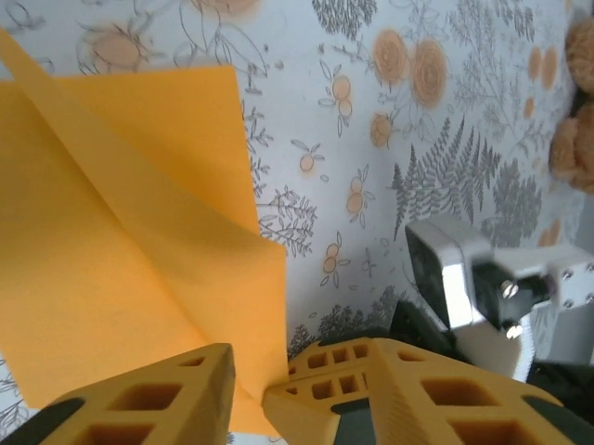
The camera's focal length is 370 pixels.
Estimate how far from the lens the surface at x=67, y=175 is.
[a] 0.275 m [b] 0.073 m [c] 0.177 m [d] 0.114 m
[d]
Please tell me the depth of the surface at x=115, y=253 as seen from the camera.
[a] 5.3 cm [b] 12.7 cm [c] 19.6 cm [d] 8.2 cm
[b]
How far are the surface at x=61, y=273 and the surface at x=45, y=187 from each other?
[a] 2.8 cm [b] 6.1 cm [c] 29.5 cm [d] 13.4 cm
[a]
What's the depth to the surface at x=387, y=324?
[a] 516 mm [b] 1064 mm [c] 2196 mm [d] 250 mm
[d]
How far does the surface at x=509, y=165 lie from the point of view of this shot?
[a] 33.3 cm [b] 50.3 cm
[a]
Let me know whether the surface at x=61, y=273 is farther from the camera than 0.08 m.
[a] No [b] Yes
[b]
